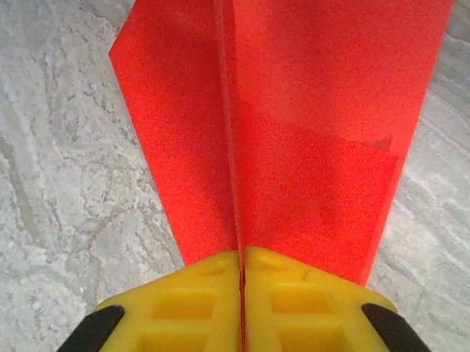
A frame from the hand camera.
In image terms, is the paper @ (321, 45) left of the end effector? No
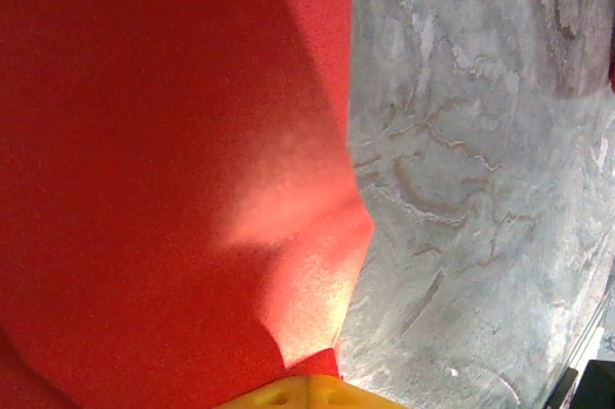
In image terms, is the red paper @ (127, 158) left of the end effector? Yes
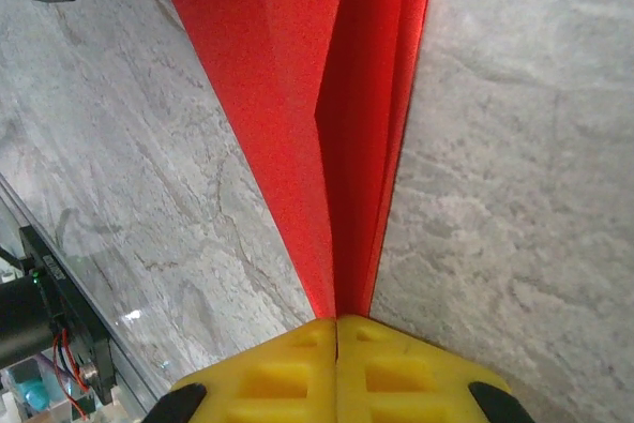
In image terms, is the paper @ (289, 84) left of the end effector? Yes
